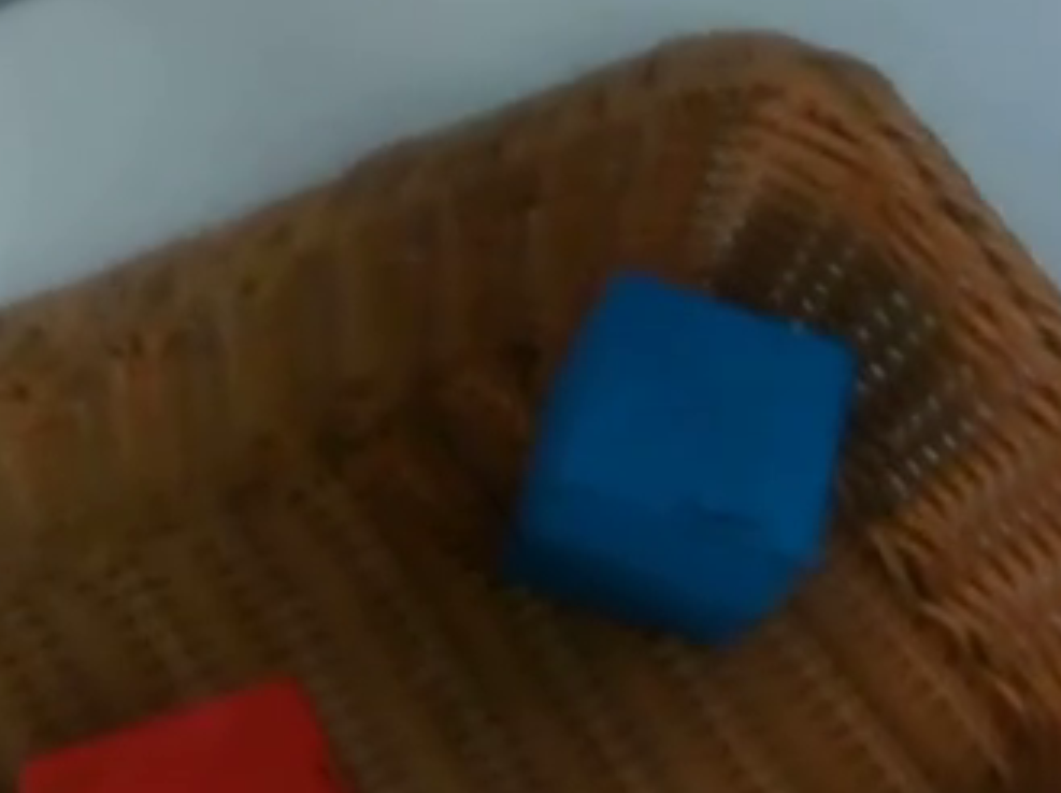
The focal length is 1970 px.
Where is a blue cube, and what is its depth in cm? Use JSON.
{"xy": [685, 456], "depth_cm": 36.7}
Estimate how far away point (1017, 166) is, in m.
0.495
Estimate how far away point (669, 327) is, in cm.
37.9
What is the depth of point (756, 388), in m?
0.375
